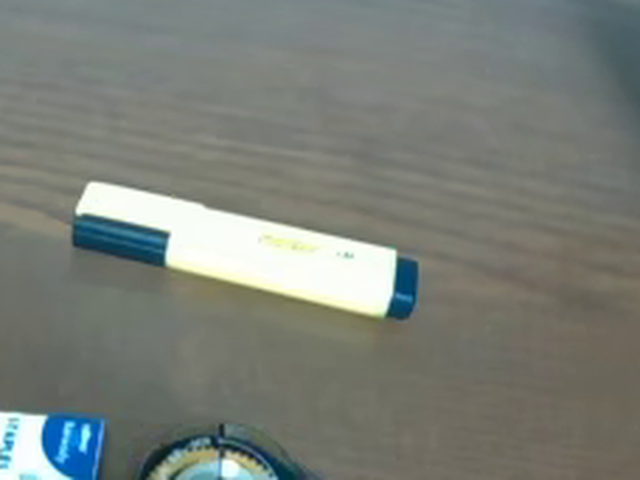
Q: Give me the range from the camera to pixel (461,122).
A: Around 0.408 m.
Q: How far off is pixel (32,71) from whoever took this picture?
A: Around 0.377 m.
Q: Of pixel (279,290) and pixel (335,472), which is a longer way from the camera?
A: Pixel (279,290).
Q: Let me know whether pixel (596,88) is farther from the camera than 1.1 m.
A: Nope.
